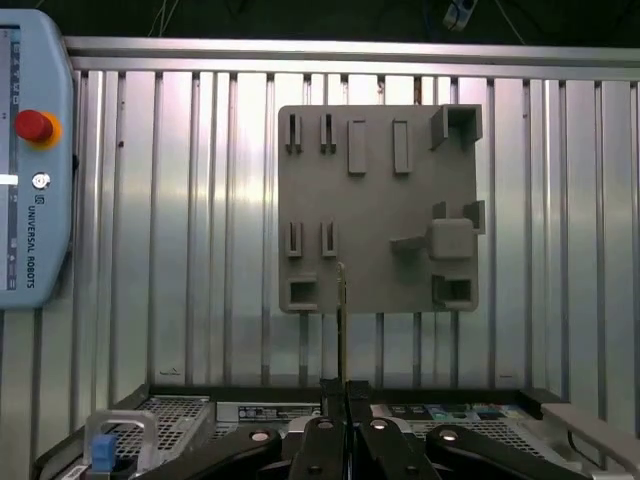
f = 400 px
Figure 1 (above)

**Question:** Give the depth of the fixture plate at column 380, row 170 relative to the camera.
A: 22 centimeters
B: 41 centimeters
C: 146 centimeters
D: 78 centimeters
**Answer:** B: 41 centimeters

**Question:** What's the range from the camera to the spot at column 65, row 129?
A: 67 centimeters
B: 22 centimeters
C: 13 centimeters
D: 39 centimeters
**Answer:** D: 39 centimeters

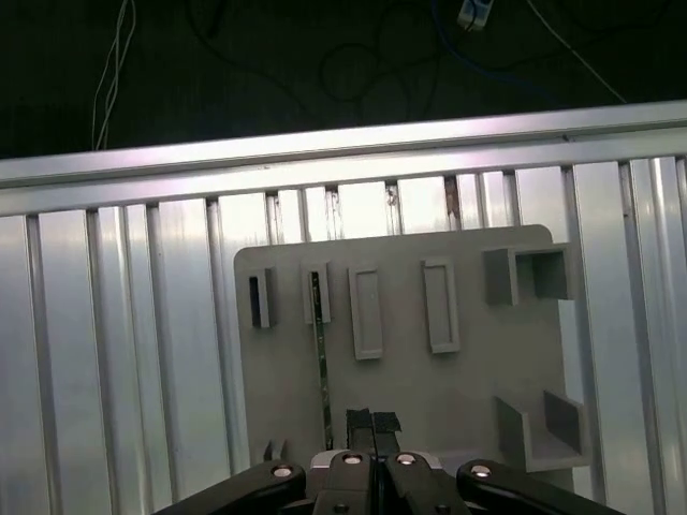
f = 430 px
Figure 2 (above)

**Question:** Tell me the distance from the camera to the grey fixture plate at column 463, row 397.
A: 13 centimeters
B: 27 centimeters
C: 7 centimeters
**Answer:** B: 27 centimeters

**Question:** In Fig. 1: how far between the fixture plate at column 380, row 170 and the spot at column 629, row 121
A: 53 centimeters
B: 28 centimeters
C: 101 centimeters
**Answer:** B: 28 centimeters

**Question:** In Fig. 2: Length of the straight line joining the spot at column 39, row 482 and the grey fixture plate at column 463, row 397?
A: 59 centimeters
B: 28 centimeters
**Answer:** B: 28 centimeters

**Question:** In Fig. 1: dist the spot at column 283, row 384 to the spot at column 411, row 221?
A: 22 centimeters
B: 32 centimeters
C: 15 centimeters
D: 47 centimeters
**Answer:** A: 22 centimeters

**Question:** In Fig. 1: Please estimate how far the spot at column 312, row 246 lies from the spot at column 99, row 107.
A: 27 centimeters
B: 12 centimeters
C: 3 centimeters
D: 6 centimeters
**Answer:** A: 27 centimeters

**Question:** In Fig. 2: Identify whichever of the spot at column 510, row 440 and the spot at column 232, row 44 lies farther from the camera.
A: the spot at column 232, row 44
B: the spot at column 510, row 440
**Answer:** A: the spot at column 232, row 44

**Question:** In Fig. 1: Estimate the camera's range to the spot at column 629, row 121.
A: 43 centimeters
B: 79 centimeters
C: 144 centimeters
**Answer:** A: 43 centimeters

